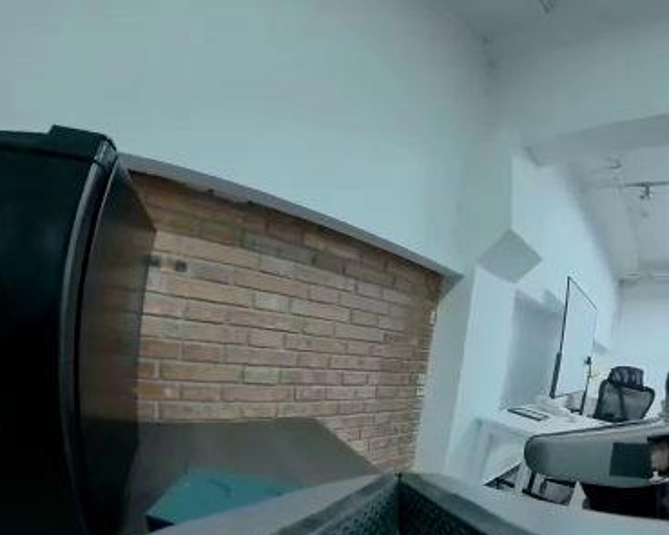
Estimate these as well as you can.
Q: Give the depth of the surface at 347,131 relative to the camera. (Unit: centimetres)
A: 94.3
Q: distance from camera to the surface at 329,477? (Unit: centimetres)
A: 49.3
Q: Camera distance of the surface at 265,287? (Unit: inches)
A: 35.1
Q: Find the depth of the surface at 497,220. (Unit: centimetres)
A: 109.6
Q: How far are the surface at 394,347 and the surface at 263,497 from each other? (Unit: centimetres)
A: 87.3
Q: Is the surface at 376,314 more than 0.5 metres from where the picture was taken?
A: Yes.
